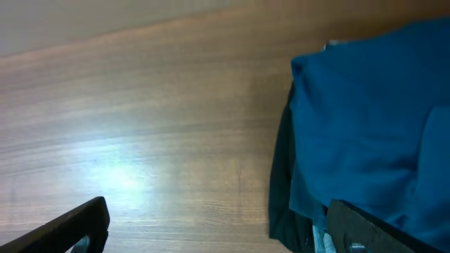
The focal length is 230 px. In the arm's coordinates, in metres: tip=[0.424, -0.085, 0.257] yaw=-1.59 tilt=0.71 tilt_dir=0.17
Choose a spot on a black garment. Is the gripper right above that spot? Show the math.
Black garment: at (290, 225)
Where the gripper would land: (251, 194)
Gap right in the image: about 0.052 m
Gap up in the image: about -0.038 m
Image right, in the arm's axes = (cos(yaw), sin(yaw)) = (cos(-1.59), sin(-1.59)) = (-0.019, -1.000)
Image up, in the arm's axes = (-sin(yaw), cos(yaw)) = (1.000, -0.019)
Move = gap right * image right + gap up * image up = 0.052 * (-0.019, -1.000) + (-0.038) * (1.000, -0.019) = (-0.039, -0.051) m
Goal = tip + move = (0.424, -0.085) + (-0.039, -0.051) = (0.385, -0.136) m
Distance to move = sqrt((-0.039)^2 + (-0.051)^2) = 0.064 m
Lined up (within 0.02 m)? 0.064 >= 0.02, so no
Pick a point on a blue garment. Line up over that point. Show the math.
Blue garment: at (370, 99)
Where the gripper would land: (251, 194)
Gap right in the image: about 0.126 m
Gap up in the image: about 0.094 m
Image right, in the arm's axes = (cos(yaw), sin(yaw)) = (cos(-1.59), sin(-1.59)) = (-0.019, -1.000)
Image up, in the arm's axes = (-sin(yaw), cos(yaw)) = (1.000, -0.019)
Move = gap right * image right + gap up * image up = 0.126 * (-0.019, -1.000) + 0.094 * (1.000, -0.019) = (0.092, -0.128) m
Goal = tip + move = (0.424, -0.085) + (0.092, -0.128) = (0.516, -0.213) m
Distance to move = sqrt(0.092^2 + (-0.128)^2) = 0.158 m
Lined up before the move (within 0.02 m)? 0.158 >= 0.02, so no
